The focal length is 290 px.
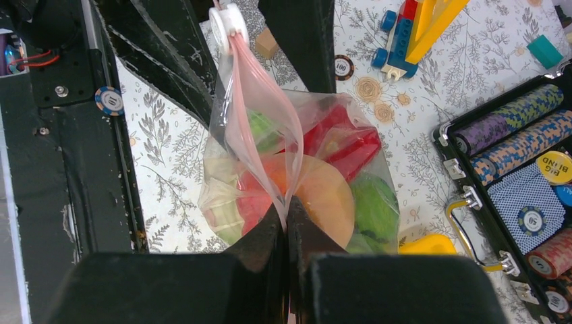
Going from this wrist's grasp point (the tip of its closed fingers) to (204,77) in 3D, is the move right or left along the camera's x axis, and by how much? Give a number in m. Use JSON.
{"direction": "left", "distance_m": 0.034}

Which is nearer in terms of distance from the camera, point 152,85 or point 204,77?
point 204,77

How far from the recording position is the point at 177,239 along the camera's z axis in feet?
1.19

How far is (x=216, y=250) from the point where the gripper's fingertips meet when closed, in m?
0.25

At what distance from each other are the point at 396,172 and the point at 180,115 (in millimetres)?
306

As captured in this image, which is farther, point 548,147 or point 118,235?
point 548,147

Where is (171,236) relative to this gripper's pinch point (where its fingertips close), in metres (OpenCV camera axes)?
(-0.145, 0.070, 0.212)

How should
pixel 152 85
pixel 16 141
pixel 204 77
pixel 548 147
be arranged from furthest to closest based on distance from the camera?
pixel 548 147 → pixel 16 141 → pixel 152 85 → pixel 204 77

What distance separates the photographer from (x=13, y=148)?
1.155ft

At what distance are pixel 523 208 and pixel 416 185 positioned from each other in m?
0.14

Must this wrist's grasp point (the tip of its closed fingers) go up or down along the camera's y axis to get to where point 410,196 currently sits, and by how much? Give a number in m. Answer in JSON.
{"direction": "down", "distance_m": 0.026}

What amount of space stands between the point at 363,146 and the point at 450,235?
0.29 meters

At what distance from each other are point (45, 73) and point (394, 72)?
45.9 cm

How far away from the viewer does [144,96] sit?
15.15 inches

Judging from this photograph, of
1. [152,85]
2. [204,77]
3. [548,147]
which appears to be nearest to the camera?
[204,77]

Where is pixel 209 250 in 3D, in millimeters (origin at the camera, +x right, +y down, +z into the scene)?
(-99, 106, 364)

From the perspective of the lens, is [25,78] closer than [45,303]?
No

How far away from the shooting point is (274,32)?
0.17m

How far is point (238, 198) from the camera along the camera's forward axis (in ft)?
0.56

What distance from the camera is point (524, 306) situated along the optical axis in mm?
401

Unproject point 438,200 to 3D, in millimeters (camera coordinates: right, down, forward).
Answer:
(211, 50, 410)

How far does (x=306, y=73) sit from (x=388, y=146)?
0.28m

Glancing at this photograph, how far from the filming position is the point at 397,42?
390mm

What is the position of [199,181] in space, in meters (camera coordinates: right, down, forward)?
(-0.114, 0.020, 0.376)

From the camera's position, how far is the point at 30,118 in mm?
359

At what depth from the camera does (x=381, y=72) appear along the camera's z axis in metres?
0.43

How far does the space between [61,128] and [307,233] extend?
1.328 ft
